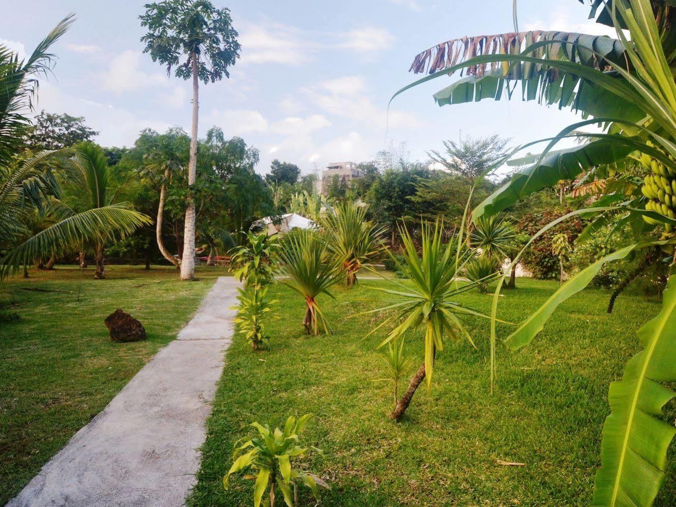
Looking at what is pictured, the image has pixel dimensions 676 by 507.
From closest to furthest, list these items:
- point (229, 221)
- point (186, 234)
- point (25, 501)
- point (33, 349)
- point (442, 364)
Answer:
point (25, 501) < point (442, 364) < point (33, 349) < point (186, 234) < point (229, 221)

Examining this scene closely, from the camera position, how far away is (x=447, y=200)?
20170 millimetres

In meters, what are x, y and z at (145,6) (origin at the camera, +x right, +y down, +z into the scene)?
(-6.47, -8.40, 14.04)

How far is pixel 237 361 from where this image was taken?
5.00 meters

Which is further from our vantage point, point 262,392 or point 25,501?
point 262,392

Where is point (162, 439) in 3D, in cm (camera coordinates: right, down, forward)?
(-122, 130, 302)

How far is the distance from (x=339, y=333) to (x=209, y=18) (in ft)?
43.6

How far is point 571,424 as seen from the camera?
3005 millimetres

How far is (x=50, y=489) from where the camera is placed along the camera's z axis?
2.41 meters

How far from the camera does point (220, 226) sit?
18.0m

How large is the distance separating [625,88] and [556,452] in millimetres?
2463

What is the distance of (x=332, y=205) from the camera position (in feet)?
37.8

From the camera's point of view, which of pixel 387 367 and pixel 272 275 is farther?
pixel 272 275

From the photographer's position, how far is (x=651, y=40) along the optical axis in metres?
1.18

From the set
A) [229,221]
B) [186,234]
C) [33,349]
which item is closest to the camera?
[33,349]

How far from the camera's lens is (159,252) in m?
20.6

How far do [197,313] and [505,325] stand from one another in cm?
584

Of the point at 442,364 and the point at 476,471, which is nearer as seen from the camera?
the point at 476,471

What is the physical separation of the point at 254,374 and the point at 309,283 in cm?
170

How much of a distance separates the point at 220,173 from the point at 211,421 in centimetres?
1536

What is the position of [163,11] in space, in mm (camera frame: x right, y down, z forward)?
(-5863, -8235, 14014)

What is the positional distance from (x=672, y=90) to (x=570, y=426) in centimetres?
263

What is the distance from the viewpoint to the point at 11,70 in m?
5.66
